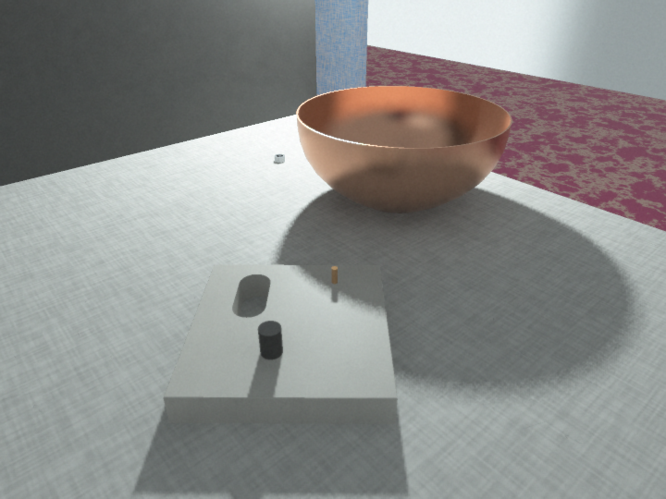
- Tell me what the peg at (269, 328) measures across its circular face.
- 1.7 centimeters
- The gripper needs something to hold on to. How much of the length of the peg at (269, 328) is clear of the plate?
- 2.3 centimeters
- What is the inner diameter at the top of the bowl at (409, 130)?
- 25.5 centimeters
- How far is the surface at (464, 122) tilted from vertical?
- 16°
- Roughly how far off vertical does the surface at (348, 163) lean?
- 8°
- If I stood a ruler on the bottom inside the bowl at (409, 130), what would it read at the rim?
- 11.2 centimeters
